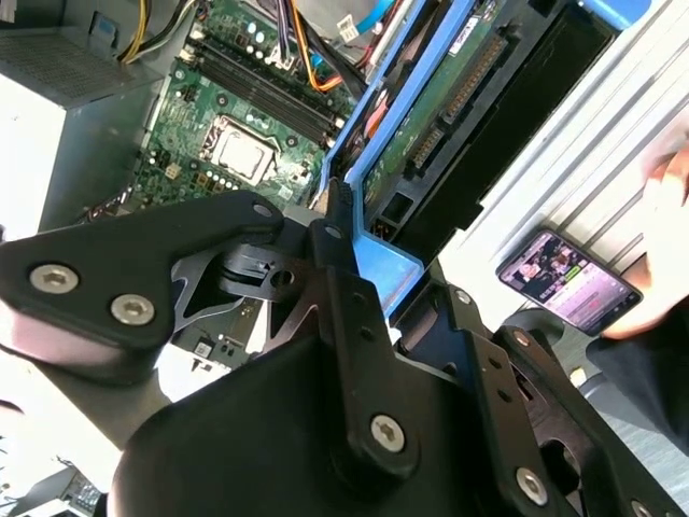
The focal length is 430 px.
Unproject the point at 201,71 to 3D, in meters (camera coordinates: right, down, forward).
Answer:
(-0.128, -0.167, 0.384)

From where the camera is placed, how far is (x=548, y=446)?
0.326 ft

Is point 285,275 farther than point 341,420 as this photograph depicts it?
Yes

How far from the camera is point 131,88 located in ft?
1.159

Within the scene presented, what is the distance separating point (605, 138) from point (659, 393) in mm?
316

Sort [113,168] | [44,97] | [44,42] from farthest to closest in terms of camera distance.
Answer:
[113,168]
[44,42]
[44,97]

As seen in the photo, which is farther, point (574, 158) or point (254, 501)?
point (574, 158)

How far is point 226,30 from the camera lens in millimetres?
372

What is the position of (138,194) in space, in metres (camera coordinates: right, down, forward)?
(-0.221, -0.066, 0.458)

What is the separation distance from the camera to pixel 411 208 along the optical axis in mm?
129

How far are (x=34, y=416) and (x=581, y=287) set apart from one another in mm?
529

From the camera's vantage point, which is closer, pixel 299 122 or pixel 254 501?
pixel 254 501

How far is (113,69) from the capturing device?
360 millimetres

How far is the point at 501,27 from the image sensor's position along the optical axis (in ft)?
0.345

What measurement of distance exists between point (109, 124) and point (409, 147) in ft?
1.023

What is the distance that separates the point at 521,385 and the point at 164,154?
1.369 ft

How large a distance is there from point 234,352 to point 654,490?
34.7cm

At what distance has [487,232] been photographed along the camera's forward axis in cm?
47.0

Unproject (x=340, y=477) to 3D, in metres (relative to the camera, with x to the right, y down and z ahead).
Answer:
(0.000, 0.032, 0.061)

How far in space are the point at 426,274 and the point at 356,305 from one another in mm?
56

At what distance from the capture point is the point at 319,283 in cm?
9.3

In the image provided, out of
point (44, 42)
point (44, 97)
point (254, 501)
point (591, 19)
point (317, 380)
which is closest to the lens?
point (254, 501)

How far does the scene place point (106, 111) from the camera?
329mm
